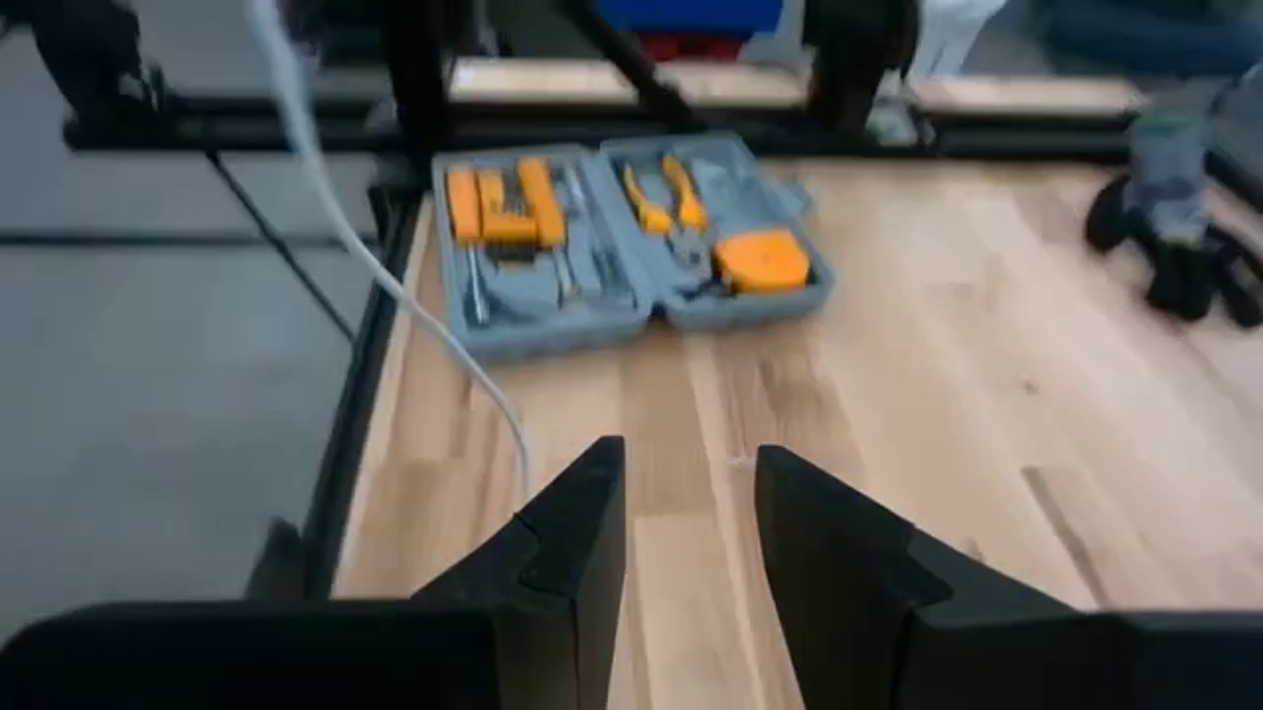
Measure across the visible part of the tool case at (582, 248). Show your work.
Physical size: about 24.9 cm
Endpoints: (443, 260), (803, 230)
Size in the image = sqrt((803 - 443)^2 + (260 - 230)^2) = 361 px
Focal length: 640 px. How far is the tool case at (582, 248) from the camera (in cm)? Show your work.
Distance = focal length * physical size / size in the image = 640 * 24.9 / 361 = 44.1 cm
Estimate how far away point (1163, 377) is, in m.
0.41
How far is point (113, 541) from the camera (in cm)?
104.4
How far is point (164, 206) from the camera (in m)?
1.63
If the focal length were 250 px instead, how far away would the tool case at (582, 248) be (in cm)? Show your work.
Distance = focal length * physical size / size in the image = 250 * 24.9 / 361 = 17.2 cm
